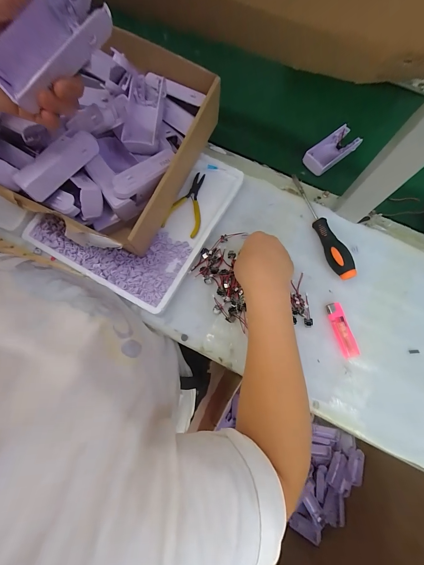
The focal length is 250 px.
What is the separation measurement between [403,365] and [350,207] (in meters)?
0.25

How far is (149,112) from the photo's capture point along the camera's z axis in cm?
36.7

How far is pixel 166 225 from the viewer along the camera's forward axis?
39.8cm

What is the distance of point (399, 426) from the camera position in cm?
34.5

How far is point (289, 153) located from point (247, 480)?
1.945 feet

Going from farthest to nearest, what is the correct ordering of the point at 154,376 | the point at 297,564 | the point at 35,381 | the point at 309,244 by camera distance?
the point at 297,564 → the point at 309,244 → the point at 154,376 → the point at 35,381

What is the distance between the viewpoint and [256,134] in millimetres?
511

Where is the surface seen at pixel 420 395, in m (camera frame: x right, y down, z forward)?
(0.292, 0.158, 0.354)

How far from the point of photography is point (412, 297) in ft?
1.28

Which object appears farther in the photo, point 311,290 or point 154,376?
point 311,290

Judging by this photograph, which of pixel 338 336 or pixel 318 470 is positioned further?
pixel 318 470

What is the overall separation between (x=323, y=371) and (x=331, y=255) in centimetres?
17.1

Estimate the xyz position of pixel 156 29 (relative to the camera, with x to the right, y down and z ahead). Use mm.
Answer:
(-82, -371, 371)

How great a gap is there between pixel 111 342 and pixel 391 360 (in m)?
0.38

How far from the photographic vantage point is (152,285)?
37.4cm

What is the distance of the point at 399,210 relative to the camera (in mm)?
442

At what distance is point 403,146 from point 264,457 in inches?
13.95

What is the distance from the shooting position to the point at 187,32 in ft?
1.19

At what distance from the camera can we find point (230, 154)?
0.46 m

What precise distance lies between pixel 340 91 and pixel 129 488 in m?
0.59

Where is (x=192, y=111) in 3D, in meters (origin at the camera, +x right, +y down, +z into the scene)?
(-0.029, -0.252, 0.371)

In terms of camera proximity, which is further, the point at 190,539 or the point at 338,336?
the point at 338,336

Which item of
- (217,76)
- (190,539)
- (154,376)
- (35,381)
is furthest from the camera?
(217,76)
